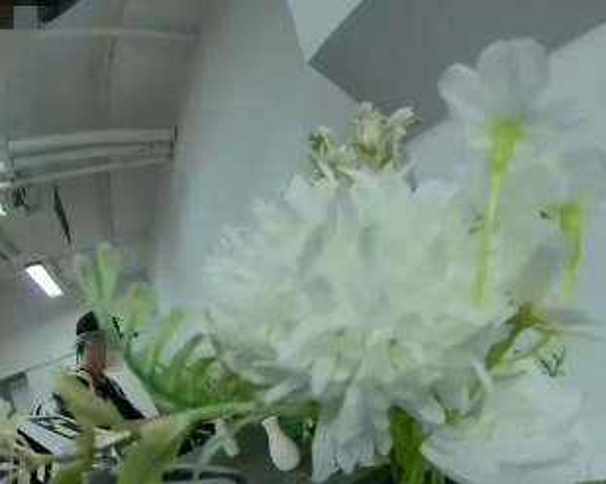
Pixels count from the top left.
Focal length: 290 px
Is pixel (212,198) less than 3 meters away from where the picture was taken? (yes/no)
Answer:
Yes
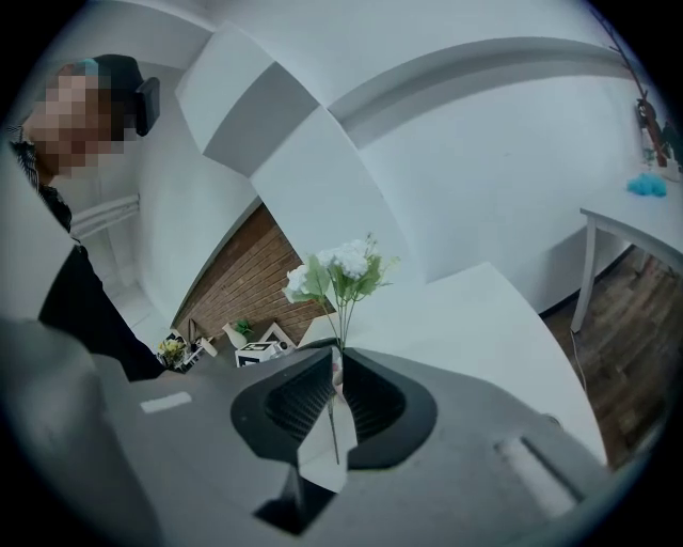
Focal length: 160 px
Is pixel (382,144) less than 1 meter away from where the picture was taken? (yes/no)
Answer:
Yes
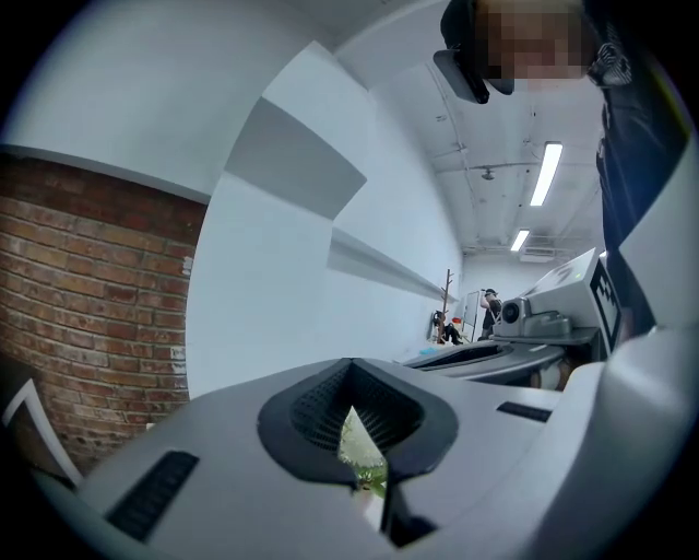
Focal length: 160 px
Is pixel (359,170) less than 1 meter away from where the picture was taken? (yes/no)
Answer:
Yes
